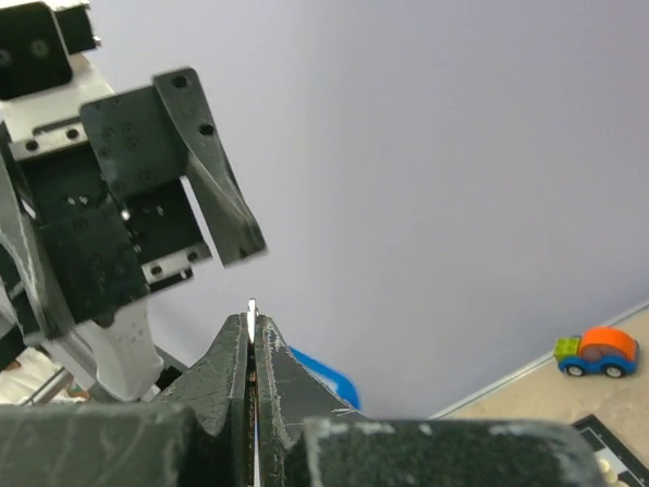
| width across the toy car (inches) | 2.5 |
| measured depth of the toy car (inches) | 25.7 |
